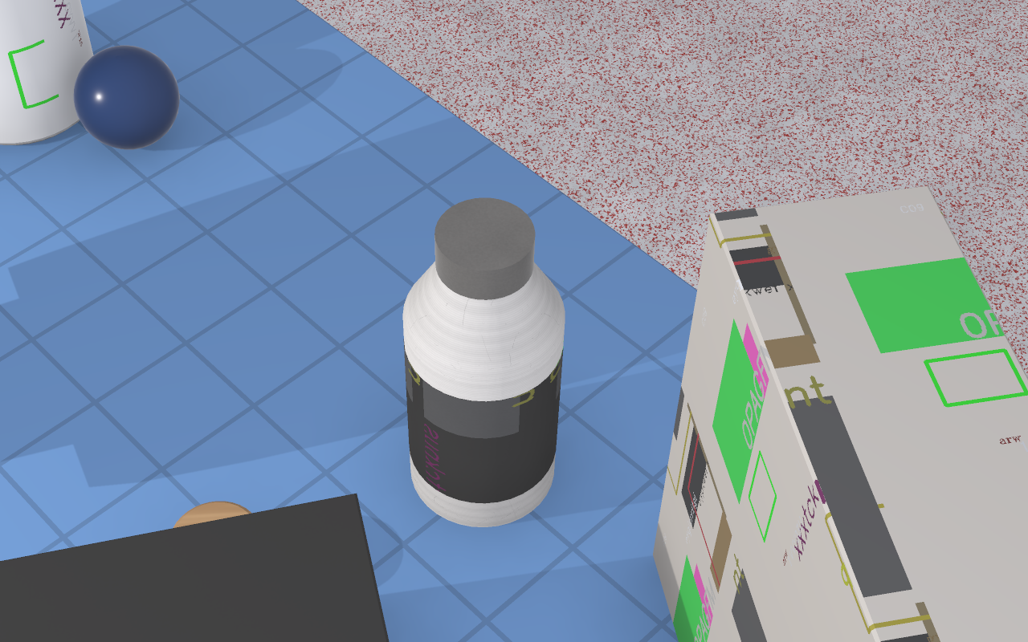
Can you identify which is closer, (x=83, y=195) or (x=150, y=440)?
(x=150, y=440)

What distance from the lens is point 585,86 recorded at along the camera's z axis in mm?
1786

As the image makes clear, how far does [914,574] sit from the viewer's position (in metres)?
0.334

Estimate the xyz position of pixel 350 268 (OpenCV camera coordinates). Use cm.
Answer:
(-6.5, -2.1, 61.5)

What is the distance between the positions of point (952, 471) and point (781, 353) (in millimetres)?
49

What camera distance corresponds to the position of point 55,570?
45.2 cm

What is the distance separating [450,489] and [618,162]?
1.211 m

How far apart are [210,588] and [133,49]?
274 mm

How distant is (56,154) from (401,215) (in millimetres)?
150

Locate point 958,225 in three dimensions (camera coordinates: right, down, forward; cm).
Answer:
(47.3, -10.2, 165.5)

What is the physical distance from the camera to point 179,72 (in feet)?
2.260

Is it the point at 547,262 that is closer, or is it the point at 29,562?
the point at 29,562

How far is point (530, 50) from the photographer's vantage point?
1826 millimetres

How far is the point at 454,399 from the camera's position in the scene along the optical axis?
1.592 ft

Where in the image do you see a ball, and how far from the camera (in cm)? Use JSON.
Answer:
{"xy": [126, 97], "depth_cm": 62.5}

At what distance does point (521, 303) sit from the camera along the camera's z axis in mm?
470

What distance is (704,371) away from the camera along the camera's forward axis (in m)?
0.431
